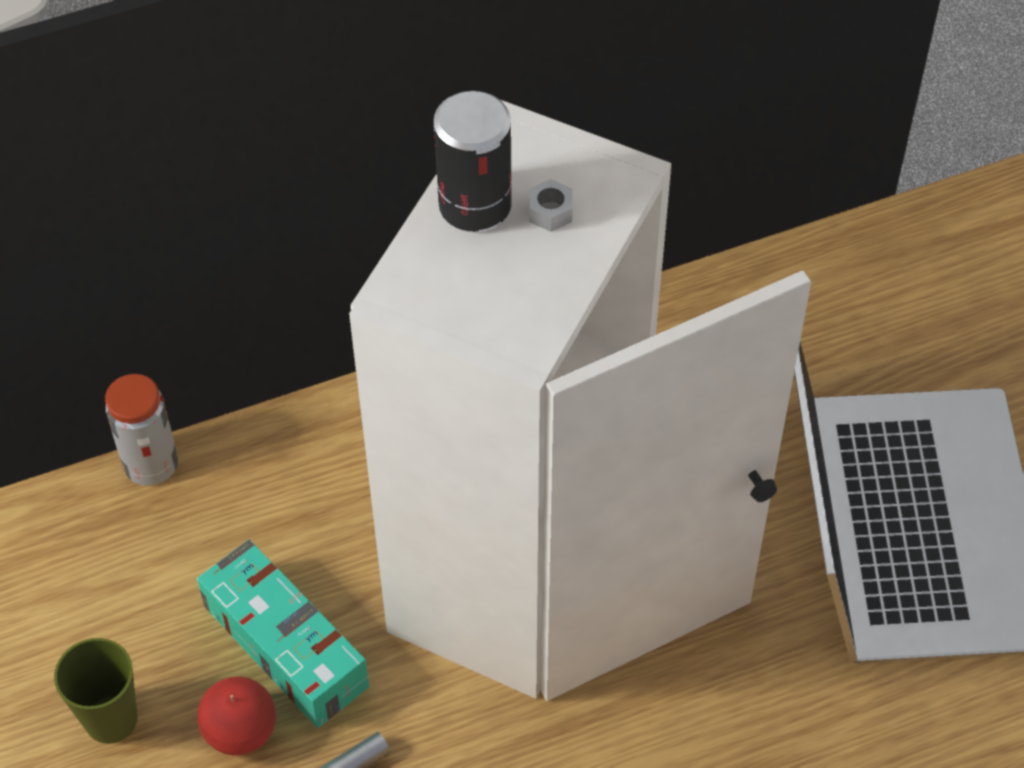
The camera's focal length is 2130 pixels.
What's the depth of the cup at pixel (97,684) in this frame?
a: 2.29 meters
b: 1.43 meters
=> a
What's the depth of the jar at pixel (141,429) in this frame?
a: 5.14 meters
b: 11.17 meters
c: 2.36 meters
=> c
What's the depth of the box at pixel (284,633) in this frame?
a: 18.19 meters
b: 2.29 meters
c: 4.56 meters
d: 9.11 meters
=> b
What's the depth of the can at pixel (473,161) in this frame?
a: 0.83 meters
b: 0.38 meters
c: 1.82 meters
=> c
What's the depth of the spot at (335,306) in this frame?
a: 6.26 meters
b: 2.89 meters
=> b
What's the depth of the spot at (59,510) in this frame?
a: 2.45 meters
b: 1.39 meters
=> a
